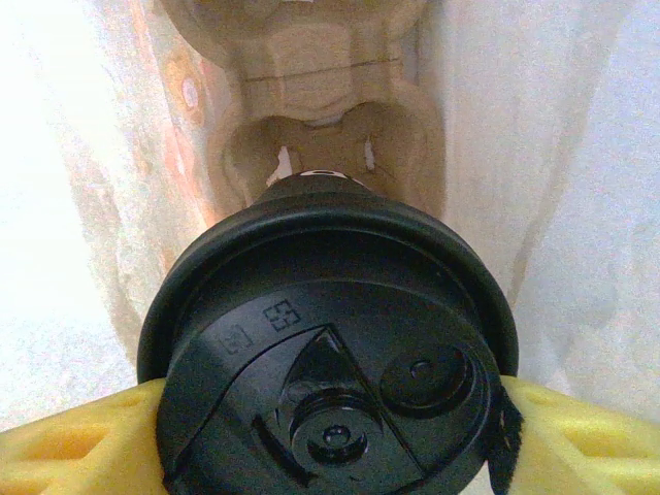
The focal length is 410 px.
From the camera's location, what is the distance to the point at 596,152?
216mm

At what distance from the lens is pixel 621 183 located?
0.219m

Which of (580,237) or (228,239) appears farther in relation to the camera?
(580,237)

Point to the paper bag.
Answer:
(578,155)

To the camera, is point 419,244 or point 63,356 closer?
point 419,244

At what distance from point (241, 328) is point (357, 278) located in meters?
0.022

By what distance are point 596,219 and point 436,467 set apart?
8.09 inches

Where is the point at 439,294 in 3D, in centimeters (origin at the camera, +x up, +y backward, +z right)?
(-0.9, -7.6, 2.2)

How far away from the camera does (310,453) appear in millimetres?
76

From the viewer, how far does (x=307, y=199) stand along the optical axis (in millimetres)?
84

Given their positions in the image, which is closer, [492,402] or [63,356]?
[492,402]

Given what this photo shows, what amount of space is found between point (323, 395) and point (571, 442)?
41 millimetres

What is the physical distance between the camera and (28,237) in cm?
23.1

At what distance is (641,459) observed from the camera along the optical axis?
60 mm

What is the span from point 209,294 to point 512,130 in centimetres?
19.4

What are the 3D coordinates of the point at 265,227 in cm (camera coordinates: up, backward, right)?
(0.4, -8.0, -1.2)

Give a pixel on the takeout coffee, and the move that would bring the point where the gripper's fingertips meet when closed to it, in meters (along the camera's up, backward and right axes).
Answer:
[330, 352], offset (0.017, 0.020, -0.001)

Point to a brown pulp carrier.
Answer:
(321, 103)

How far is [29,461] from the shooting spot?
2.42 inches

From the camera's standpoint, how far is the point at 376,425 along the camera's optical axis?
0.245ft
